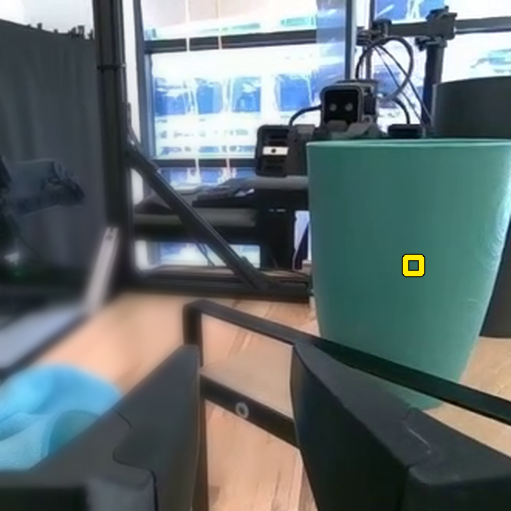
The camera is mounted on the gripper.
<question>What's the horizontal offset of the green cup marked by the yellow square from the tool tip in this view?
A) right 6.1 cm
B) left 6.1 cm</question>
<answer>A</answer>
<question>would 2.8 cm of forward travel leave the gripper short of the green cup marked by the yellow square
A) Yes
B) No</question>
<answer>A</answer>
